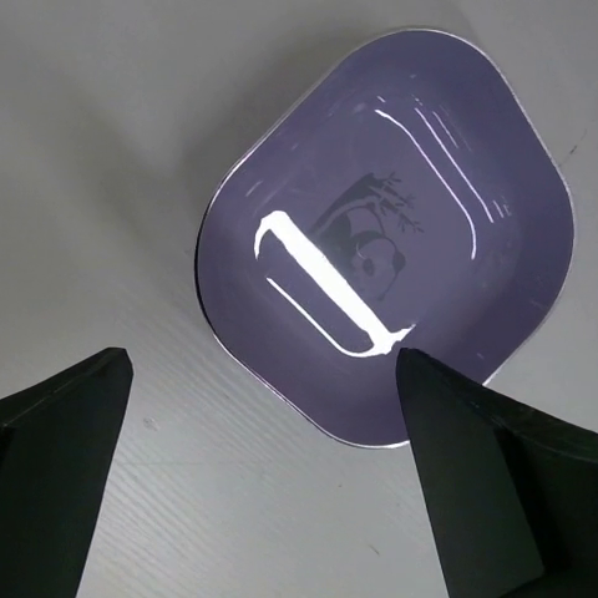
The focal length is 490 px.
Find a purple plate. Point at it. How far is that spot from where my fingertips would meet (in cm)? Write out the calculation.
Where the fingertips would meet: pixel (260, 359), depth: about 14.9 cm
Purple plate: pixel (396, 217), depth: about 21.2 cm
Forward = object depth - fingertip depth = 21.2 - 14.9 = 6.3 cm
Right of the fingertips: about 5.7 cm
Down from the fingertips: about -5.5 cm
Distance = sqrt(forward^2 + right^2 + down^2) = sqrt(6.3^2 + 5.7^2 + (-5.5)^2) = 10.1 cm
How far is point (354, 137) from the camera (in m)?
0.193
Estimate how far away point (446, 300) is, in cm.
22.7
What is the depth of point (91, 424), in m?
0.119
